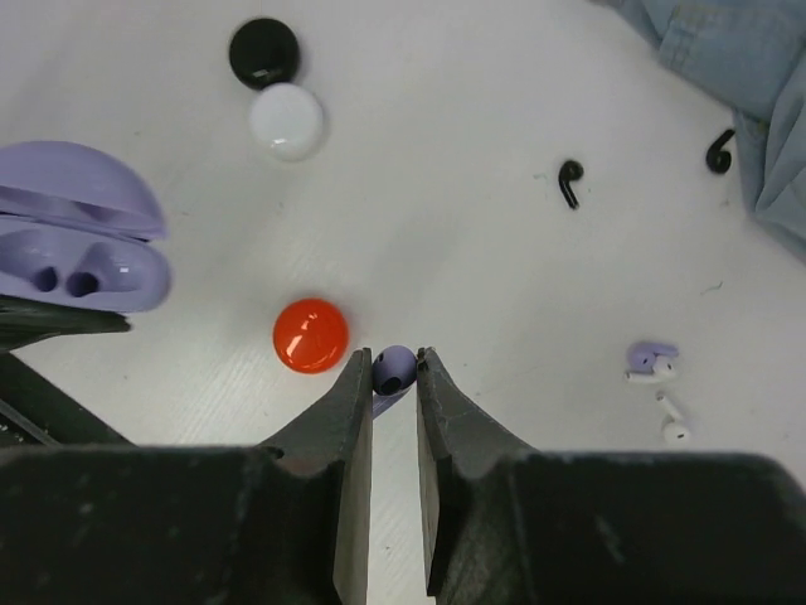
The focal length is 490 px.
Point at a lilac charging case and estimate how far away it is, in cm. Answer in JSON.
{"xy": [79, 213], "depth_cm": 12.5}
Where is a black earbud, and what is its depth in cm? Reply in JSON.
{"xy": [718, 158], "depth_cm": 32.0}
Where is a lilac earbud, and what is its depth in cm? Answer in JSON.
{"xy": [642, 356], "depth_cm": 31.3}
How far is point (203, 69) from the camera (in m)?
0.344
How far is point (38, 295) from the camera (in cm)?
12.6
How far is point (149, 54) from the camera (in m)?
0.346
